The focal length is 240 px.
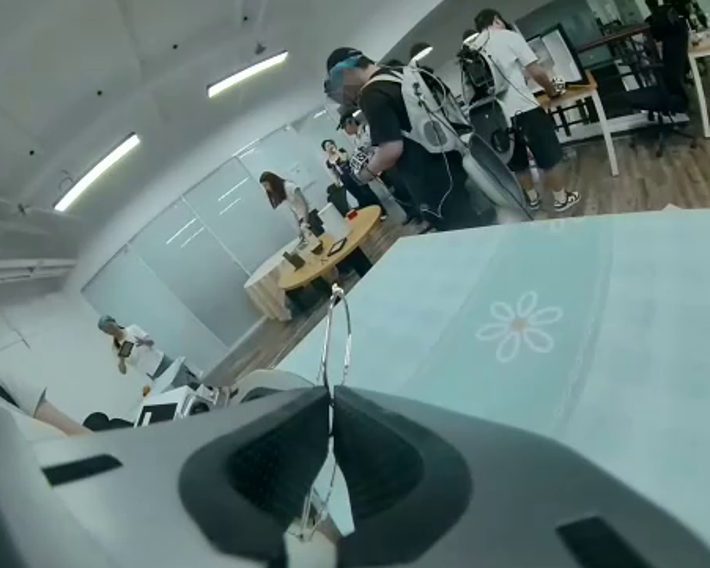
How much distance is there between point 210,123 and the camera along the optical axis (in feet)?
9.610

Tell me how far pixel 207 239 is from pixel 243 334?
1.591 meters

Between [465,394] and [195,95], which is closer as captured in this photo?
[465,394]

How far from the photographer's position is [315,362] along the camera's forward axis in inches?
26.64

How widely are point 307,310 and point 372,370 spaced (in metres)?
2.571

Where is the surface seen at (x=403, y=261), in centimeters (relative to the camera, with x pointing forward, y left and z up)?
(82.3, -17.1, 7.6)

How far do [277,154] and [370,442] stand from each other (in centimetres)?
425.7

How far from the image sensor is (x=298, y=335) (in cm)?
266.8

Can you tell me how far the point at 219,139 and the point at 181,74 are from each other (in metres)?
1.152

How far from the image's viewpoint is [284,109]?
134.79 inches

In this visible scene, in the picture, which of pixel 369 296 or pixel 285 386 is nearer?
pixel 285 386

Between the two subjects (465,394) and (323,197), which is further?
(323,197)

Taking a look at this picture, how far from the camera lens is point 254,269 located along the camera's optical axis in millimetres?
3506

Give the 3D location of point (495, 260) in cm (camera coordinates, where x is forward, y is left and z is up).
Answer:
(55.1, -34.8, 5.6)

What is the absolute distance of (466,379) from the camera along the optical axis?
1.255 feet

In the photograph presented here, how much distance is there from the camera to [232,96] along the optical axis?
2.971 metres

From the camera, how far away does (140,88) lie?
1758 millimetres

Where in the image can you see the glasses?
(328,348)
